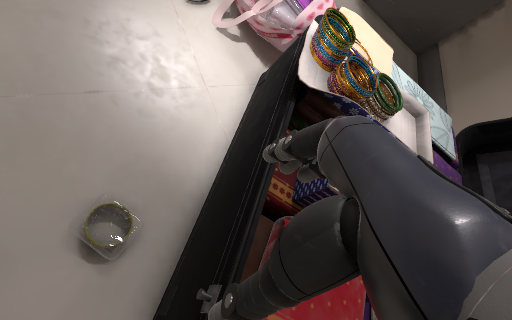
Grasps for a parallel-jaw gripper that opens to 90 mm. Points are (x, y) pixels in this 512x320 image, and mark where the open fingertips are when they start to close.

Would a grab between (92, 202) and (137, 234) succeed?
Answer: Yes

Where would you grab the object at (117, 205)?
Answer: [[81, 211], [132, 242]]

